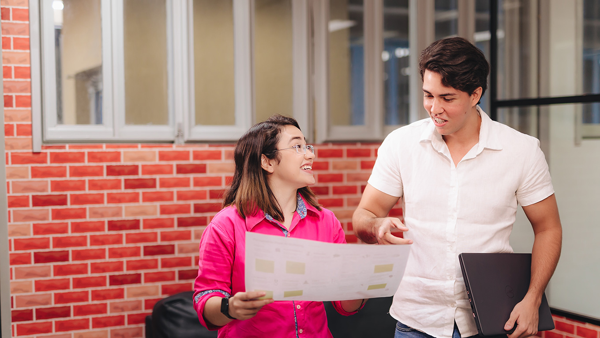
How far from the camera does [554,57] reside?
3162 millimetres

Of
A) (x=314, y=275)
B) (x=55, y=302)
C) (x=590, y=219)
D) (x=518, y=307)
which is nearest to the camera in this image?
(x=314, y=275)

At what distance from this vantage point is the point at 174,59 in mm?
2734

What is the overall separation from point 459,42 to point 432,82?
0.55 feet

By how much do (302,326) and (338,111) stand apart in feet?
6.46

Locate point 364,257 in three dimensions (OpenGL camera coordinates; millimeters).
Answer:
(167, -229, -1195)

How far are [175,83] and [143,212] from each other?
782 millimetres

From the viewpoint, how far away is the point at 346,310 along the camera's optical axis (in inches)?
61.2

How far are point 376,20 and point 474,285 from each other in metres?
2.27

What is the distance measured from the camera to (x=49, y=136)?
8.15ft

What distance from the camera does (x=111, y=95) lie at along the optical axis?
2.63 m

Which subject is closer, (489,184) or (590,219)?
(489,184)

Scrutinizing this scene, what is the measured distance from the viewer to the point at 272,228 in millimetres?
1503

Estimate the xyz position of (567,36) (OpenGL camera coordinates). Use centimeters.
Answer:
(179, 89, -308)

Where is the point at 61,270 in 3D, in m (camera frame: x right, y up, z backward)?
(-1.29, -0.55, -2.50)

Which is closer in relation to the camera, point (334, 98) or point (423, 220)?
point (423, 220)

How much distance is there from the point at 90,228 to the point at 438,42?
6.75ft

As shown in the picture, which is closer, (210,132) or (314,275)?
(314,275)

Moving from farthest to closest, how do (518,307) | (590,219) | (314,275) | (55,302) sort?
(590,219) > (55,302) > (518,307) > (314,275)

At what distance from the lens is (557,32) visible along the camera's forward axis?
314cm

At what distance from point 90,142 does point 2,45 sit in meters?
0.65

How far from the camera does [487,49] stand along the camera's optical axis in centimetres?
351

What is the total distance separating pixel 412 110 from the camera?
3.38 metres
